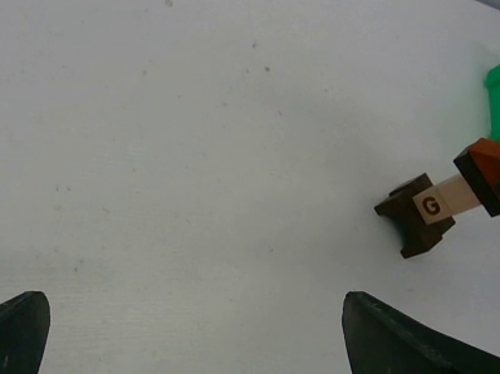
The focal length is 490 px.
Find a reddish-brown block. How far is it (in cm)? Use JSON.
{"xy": [496, 167], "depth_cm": 40.2}
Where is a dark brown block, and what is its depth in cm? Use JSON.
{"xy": [416, 224], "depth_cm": 46.7}
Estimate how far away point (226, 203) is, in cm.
41.5
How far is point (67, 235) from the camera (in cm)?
34.7
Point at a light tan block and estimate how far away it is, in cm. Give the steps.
Location: (442, 201)
Endpoints: (420, 212), (470, 189)
Size in the image = √((470 - 420)² + (212 - 189)²) = 55 px
True size ≈ 5.0 cm
Depth = focal length × true size / size in the image = 490 × 5.0 / 55 = 44.5 cm
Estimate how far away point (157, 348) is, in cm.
35.1
